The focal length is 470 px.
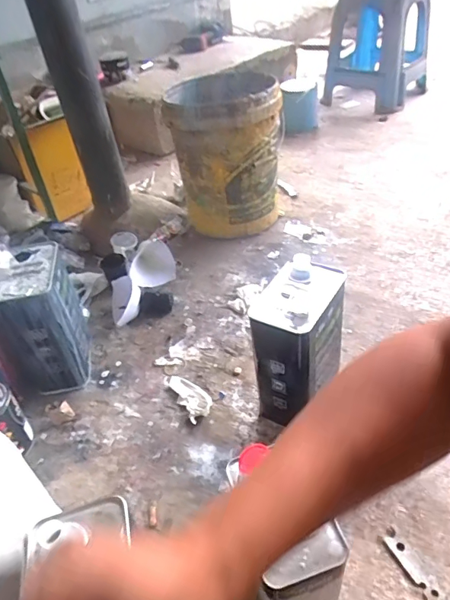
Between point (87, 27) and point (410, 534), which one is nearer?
point (410, 534)

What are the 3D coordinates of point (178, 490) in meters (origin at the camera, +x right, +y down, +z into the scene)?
(-0.078, 0.322, 0.793)

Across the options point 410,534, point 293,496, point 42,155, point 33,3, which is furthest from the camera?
point 42,155

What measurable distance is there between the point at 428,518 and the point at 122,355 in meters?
0.654

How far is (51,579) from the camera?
223mm

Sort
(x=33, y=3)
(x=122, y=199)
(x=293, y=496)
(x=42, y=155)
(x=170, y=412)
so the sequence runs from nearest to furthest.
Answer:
1. (x=293, y=496)
2. (x=170, y=412)
3. (x=33, y=3)
4. (x=122, y=199)
5. (x=42, y=155)

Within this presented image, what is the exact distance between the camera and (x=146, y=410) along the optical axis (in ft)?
3.013

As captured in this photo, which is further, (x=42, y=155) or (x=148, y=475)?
(x=42, y=155)

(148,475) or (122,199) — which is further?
(122,199)

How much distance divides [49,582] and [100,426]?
69.9 cm

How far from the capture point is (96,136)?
1177 mm

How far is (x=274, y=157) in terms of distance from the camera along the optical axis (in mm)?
1196

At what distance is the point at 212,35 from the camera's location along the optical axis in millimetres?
2050

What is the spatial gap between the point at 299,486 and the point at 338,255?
0.977 m

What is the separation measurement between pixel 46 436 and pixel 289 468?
713 mm

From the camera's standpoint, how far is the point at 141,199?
136.9 centimetres

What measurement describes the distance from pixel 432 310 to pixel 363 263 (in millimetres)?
218

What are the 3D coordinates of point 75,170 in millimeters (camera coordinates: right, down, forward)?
(-475, -409, 1484)

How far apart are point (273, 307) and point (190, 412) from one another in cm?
29.6

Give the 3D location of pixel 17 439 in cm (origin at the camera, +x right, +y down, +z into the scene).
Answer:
(-37.6, 25.3, 85.3)

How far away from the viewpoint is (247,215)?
126.9 cm

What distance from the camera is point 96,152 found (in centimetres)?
120.5

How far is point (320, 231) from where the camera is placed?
1.291 m
